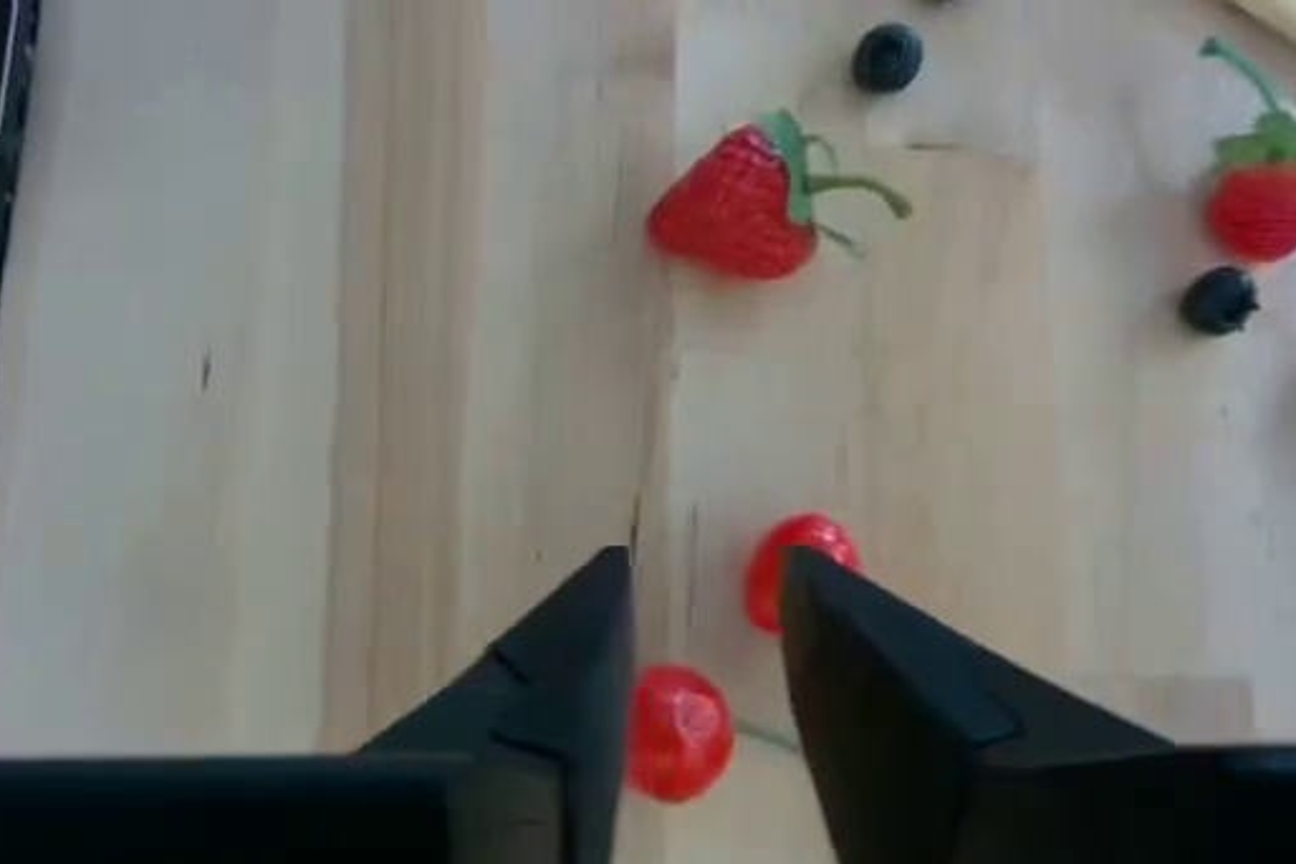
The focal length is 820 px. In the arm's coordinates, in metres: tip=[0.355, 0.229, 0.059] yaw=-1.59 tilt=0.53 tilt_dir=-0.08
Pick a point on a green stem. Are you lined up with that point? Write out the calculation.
Green stem: pixel (1213, 49)
Where the gripper would land: (681, 589)
Error right in the image: about 0.136 m
Error up in the image: about 0.134 m
Image right, in the arm's axes = (cos(yaw), sin(yaw)) = (cos(-1.59), sin(-1.59)) = (-0.019, -1.000)
Image up, in the arm's axes = (-sin(yaw), cos(yaw)) = (1.000, -0.019)
Move = error right * image right + error up * image up = 0.136 * (-0.019, -1.000) + 0.134 * (1.000, -0.019) = (0.131, -0.139) m
Target = tip + move = (0.355, 0.229) + (0.131, -0.139) = (0.486, 0.090) m
Length of the move = sqrt(0.131^2 + (-0.139)^2) = 0.191 m
Lined up (within 0.02 m)? 0.191 >= 0.02, so no
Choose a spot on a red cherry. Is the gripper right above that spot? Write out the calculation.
Red cherry: pixel (680, 733)
Where the gripper would land: (681, 589)
Error right in the image: about -0.001 m
Error up in the image: about -0.027 m
Image right, in the arm's axes = (cos(yaw), sin(yaw)) = (cos(-1.59), sin(-1.59)) = (-0.019, -1.000)
Image up, in the arm's axes = (-sin(yaw), cos(yaw)) = (1.000, -0.019)
Move = error right * image right + error up * image up = -0.001 * (-0.019, -1.000) + (-0.027) * (1.000, -0.019) = (-0.027, 0.002) m
Target = tip + move = (0.355, 0.229) + (-0.027, 0.002) = (0.328, 0.231) m
Length of the move = sqrt((-0.027)^2 + 0.002^2) = 0.027 m
Lined up (within 0.02 m)? 0.027 >= 0.02, so no
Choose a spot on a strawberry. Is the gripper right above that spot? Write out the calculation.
Strawberry: pixel (731, 218)
Where the gripper would land: (681, 589)
Error right in the image: about 0.009 m
Error up in the image: about 0.072 m
Image right, in the arm's axes = (cos(yaw), sin(yaw)) = (cos(-1.59), sin(-1.59)) = (-0.019, -1.000)
Image up, in the arm's axes = (-sin(yaw), cos(yaw)) = (1.000, -0.019)
Move = error right * image right + error up * image up = 0.009 * (-0.019, -1.000) + 0.072 * (1.000, -0.019) = (0.072, -0.010) m
Target = tip + move = (0.355, 0.229) + (0.072, -0.010) = (0.427, 0.219) m
Length of the move = sqrt(0.072^2 + (-0.010)^2) = 0.073 m
Lined up (within 0.02 m)? 0.073 >= 0.02, so no
